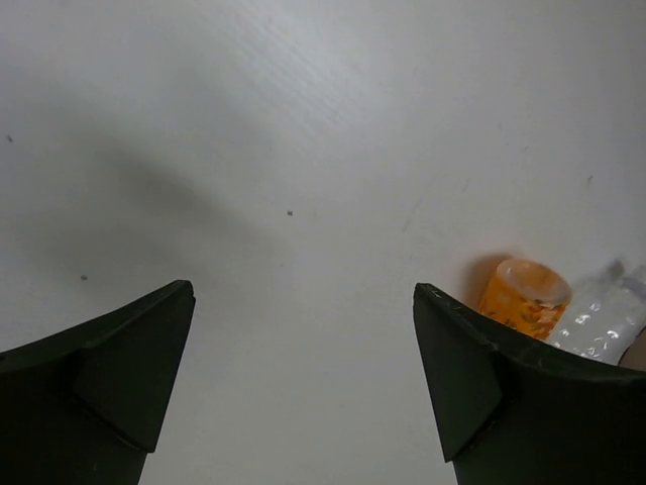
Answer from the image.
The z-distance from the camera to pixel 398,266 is 14.0 inches.
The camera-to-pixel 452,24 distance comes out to 11.5 inches.
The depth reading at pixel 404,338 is 15.4 inches.
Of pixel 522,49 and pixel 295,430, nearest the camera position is pixel 522,49.
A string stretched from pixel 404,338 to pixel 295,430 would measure 5.6 inches.
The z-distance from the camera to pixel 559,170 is 14.4 inches.
